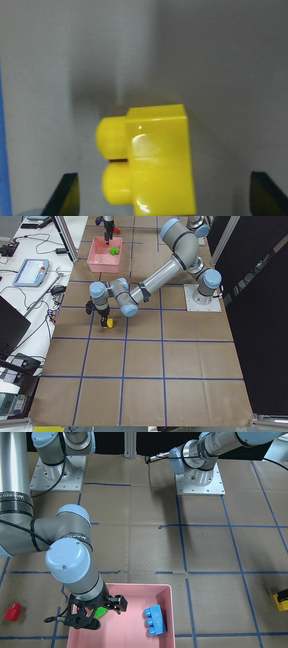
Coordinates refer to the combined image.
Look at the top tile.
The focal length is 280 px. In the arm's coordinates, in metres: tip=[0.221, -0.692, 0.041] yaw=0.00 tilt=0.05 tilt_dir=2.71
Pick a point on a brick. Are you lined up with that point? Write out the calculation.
Brick: at (152, 162)
Going straight down, the gripper lands at: (165, 171)
Offset right in the picture ≈ -0.008 m
Offset up in the picture ≈ 0.006 m
Picture right, in the arm's axes = (cos(yaw), sin(yaw)) = (cos(0.00), sin(0.00)) = (1.000, 0.000)
Picture up, in the arm's axes = (-sin(yaw), cos(yaw)) = (0.000, 1.000)
Move = offset right × picture right + offset up × picture up = -0.008 × (1.000, 0.000) + 0.006 × (0.000, 1.000) = (-0.008, 0.006) m
Goal = tip + move = (0.221, -0.692) + (-0.008, 0.006) = (0.213, -0.686) m
Distance to move = √((-0.008)² + 0.006²) = 0.010 m
Lined up (within 0.02 m)? 0.010 < 0.02, so yes
